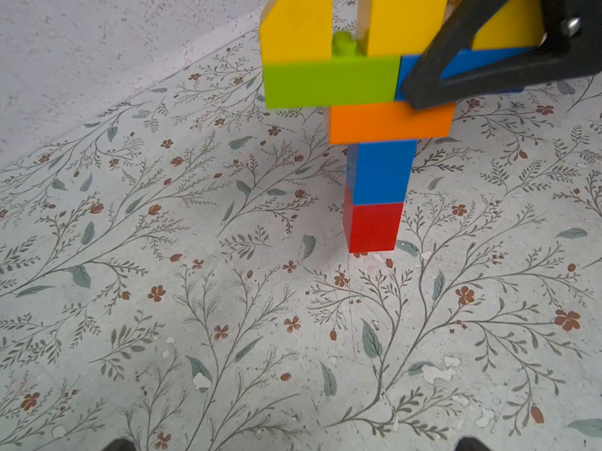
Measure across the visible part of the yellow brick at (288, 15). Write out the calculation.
Physical size ~ 2.7 cm
Edges: (261, 15), (332, 16)
Apparent size = sqrt((332 - 261)**2 + (16 - 15)**2) = 71 px
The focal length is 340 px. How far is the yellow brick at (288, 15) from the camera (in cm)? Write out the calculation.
Distance = focal length * physical size / apparent size = 340 * 2.7 / 71 = 12.9 cm
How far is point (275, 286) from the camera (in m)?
0.303
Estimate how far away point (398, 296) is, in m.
0.282
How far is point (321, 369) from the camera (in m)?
0.260
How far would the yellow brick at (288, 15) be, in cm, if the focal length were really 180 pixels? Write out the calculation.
Distance = focal length * physical size / apparent size = 180 * 2.7 / 71 = 6.8 cm
